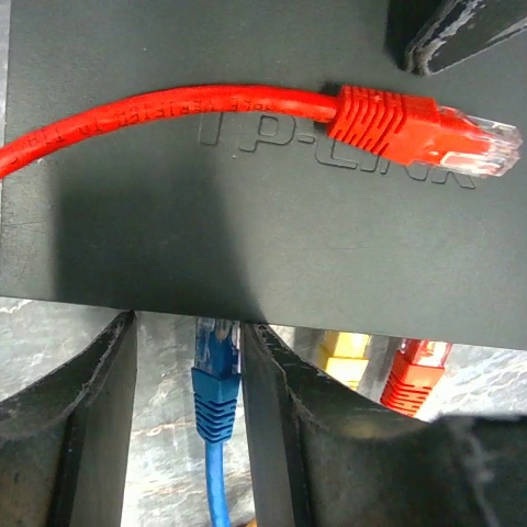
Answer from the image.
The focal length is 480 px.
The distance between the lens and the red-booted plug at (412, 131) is 11 centimetres.
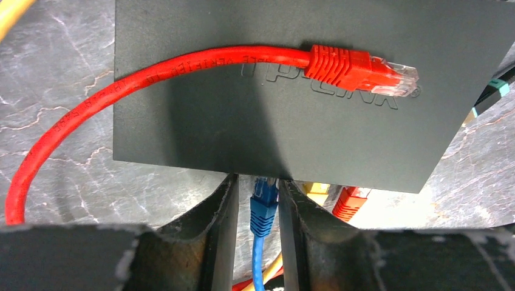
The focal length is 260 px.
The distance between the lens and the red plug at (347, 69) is 10 centimetres.
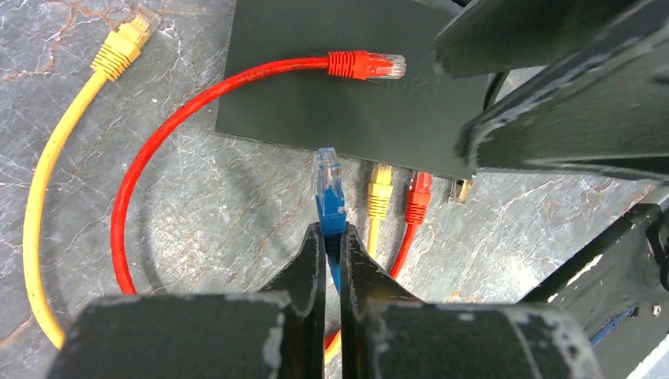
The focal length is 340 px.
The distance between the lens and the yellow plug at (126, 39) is 17 centimetres.
